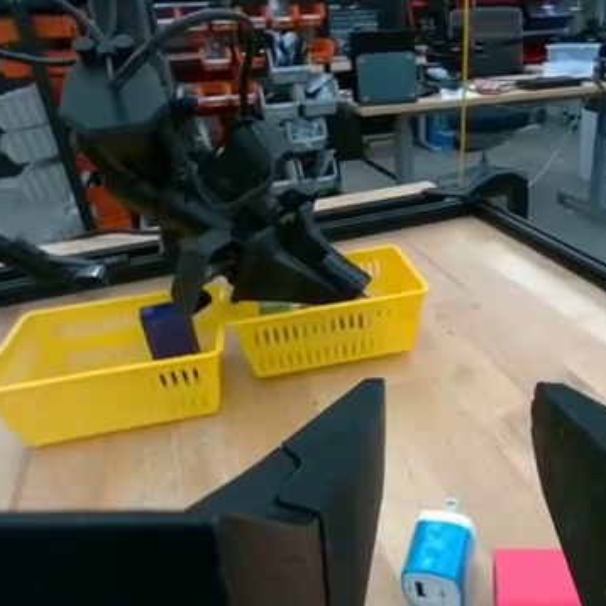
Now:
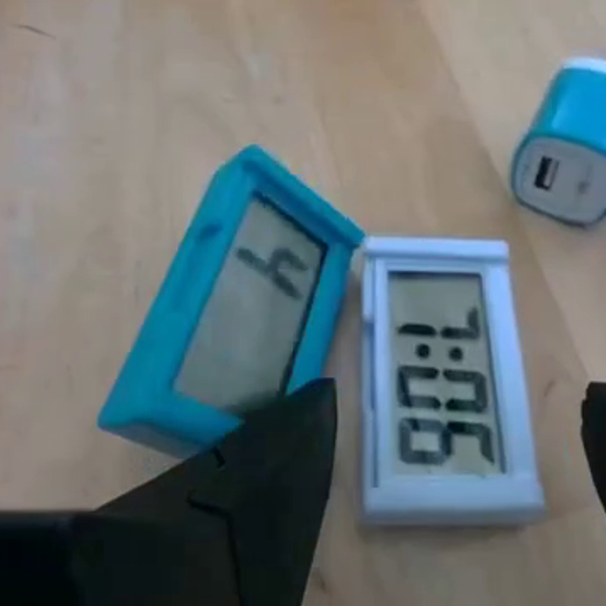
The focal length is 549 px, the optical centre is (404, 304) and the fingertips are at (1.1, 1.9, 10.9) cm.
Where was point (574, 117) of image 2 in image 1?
[429, 557]
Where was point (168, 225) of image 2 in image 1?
out of view
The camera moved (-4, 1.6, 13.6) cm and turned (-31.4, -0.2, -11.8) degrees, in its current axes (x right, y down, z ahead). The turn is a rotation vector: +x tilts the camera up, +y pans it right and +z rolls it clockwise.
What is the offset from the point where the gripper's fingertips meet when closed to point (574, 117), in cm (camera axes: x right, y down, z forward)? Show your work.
Same point in image 1: (429, 557)
Lens distortion: small
Corrected for the turn = (429, 557) rotated by (31.4, 0.2, 11.8) degrees = (411, 242)
Shift in x = 411 - 574 = -163 px
Pixels from centre = 411 - 404 = 7 px
Depth = (focal length · move right - pixels from centre · move ahead) / shift = (549 · (-4) - 7 · 13.6) / (-163) = (-2196 - 95.2) / (-163) = -2291.2 / (-163) = 14.1 cm
Right of the camera = (x - centre x) · depth / focal length = (574 - 404) · 14.1 / 549 = 4.4 cm
Down from the camera = (y - centre y) · depth / focal length = (117 - 304) · 14.1 / 549 = -4.8 cm
Offset = (right, down, depth) - fingertips = (4.4, -4.8, 14.1) - (1.1, 1.9, 10.9) = (3.3, -6.7, 3.2) cm
Between the fingers? no
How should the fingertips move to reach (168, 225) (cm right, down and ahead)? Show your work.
Same point in image 1: out of view, so can't triangulate
Depth ≈ 14.0 cm
Right of the camera = (x - centre x) · depth / focal length = (168 - 404) · 14.0 / 549 = -6.0 cm
Down from the camera = (y - centre y) · depth / focal length = (225 - 304) · 14.0 / 549 = -2.0 cm
Offset = (right, down, depth) - fingertips = (-6.0, -2.0, 14.0) - (1.1, 1.9, 10.9) = (-7.1, -3.9, 3.1) cm
Between the fingers? no
